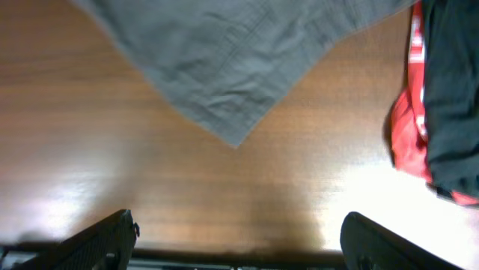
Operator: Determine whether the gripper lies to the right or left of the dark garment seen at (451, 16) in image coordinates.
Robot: Left.
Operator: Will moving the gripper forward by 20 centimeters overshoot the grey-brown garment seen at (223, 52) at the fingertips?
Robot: No.
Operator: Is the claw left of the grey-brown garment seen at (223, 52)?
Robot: No.
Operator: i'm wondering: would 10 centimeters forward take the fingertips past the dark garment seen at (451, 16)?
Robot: No.
